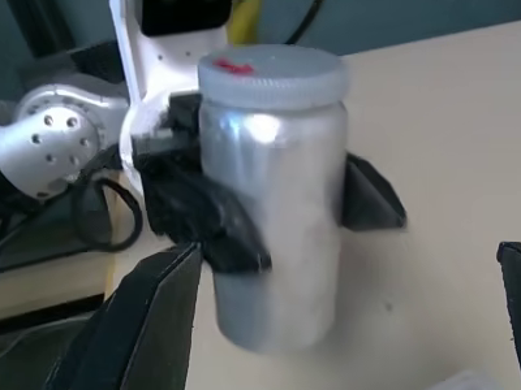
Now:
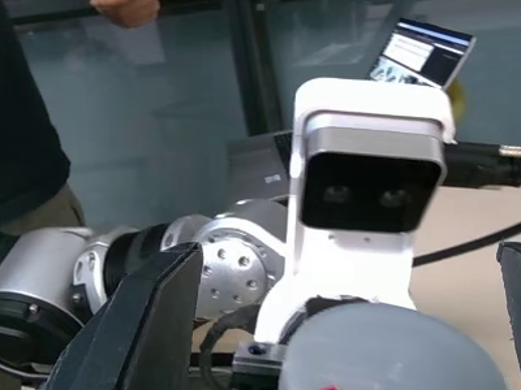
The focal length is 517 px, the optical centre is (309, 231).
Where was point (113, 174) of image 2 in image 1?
out of view
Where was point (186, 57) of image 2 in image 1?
out of view
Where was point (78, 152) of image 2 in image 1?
out of view
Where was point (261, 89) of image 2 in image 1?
[39, 9]
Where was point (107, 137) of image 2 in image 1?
out of view
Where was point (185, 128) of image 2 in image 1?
out of view
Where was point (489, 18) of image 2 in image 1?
out of view
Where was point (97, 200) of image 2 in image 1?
out of view
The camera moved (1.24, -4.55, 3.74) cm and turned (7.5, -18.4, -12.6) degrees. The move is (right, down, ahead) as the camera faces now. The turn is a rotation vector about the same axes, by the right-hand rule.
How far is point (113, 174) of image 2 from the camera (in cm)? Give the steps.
Same point in image 1: out of view, so can't triangulate
Depth ~ 109.9 cm
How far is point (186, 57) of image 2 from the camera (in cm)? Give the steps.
Same point in image 1: out of view, so can't triangulate
Depth ~ 95.3 cm
